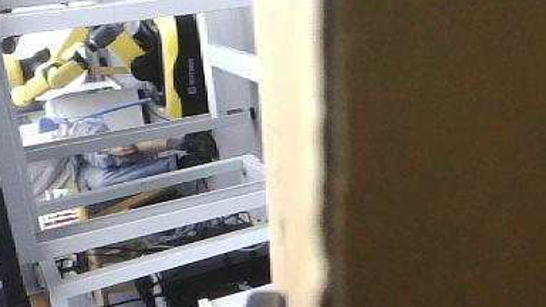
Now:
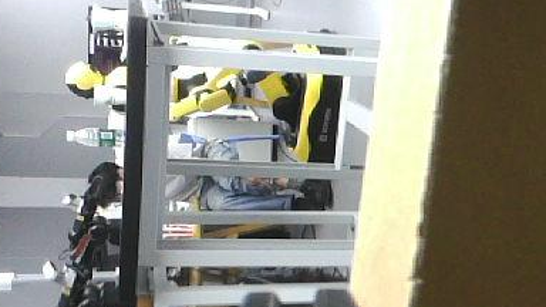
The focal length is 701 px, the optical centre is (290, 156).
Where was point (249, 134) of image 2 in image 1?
[115, 104]
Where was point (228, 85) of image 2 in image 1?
[76, 55]
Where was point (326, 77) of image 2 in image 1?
[178, 22]
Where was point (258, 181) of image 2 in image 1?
[134, 148]
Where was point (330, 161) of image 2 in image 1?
[205, 111]
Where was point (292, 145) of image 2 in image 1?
[162, 104]
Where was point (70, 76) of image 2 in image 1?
out of view
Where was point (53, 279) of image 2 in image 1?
out of view
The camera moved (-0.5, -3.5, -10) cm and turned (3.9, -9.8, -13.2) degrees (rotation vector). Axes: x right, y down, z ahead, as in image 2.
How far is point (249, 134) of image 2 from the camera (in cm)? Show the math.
Same point in image 1: (115, 104)
Lens distortion: small
Corrected for the turn = (115, 104) rotated by (-3.9, 9.8, 13.2) degrees = (248, 128)
Shift in y = 128 - 134 = -6 px, too small to triangulate
Depth ≈ 380.4 cm
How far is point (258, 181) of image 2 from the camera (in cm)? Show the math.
Same point in image 1: (134, 148)
Lens distortion: small
Corrected for the turn = (134, 148) rotated by (-3.9, 9.8, 13.2) degrees = (256, 174)
Shift in y = 174 - 181 = -7 px, too small to triangulate
Depth ≈ 356.2 cm
